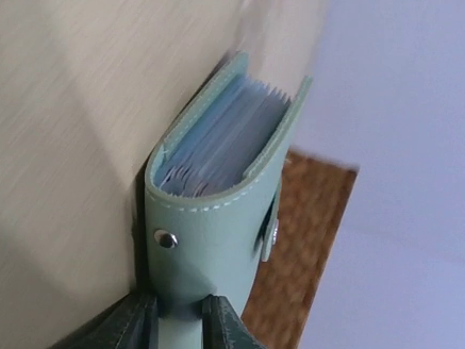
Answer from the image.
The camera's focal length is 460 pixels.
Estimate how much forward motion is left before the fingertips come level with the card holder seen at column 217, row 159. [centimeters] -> 2.3 cm
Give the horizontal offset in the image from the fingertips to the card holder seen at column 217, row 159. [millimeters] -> right 12 mm
